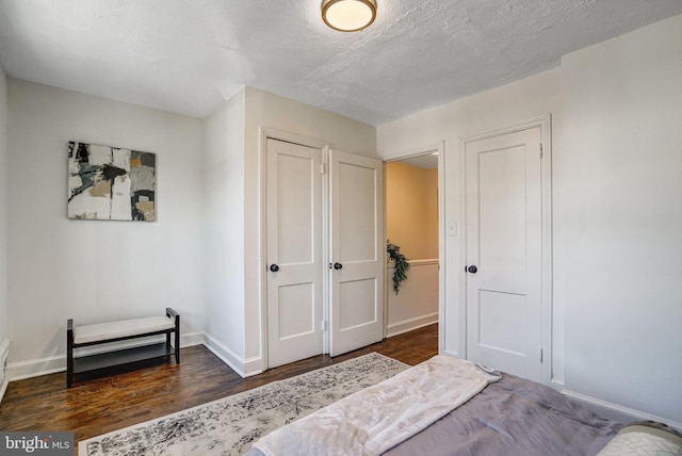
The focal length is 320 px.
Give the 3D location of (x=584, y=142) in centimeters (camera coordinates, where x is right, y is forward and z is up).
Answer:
(171, 227, 60)

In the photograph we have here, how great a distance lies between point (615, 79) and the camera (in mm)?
2170

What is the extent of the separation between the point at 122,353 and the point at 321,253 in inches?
83.5

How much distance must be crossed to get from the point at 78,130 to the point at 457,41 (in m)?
3.37

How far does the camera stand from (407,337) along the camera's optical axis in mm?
3994

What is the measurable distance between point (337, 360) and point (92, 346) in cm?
234

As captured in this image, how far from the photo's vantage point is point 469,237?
9.97ft

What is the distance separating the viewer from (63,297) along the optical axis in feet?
9.68

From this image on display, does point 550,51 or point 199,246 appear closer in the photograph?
point 550,51

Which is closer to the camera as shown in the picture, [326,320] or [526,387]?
[526,387]

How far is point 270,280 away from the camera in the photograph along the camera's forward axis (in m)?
2.99

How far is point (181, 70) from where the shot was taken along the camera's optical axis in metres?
2.61

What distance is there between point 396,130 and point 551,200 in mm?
1806

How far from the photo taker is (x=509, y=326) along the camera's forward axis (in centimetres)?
278

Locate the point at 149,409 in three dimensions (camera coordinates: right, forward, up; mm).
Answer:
(-1346, 2279, -1278)

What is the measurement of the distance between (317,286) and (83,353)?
2.26 meters

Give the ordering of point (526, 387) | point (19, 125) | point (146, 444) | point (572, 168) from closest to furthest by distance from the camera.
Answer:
point (526, 387) < point (146, 444) < point (572, 168) < point (19, 125)

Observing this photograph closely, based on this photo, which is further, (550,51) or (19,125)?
(19,125)

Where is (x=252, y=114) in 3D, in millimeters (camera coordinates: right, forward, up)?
(-799, 2908, 1019)

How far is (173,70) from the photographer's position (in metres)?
2.61

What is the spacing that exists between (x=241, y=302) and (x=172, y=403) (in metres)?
0.88

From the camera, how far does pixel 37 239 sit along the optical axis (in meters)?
2.84

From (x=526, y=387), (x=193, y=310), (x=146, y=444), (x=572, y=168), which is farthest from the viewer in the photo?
(x=193, y=310)
